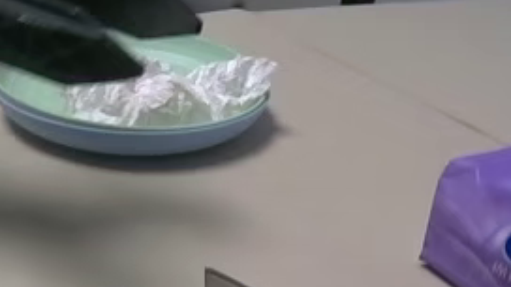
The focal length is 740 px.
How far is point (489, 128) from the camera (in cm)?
58.2
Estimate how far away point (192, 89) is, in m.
0.467
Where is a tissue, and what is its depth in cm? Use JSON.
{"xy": [220, 90], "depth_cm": 48.7}
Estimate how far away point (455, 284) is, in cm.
36.9
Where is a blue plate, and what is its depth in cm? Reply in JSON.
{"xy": [119, 141], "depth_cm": 44.0}
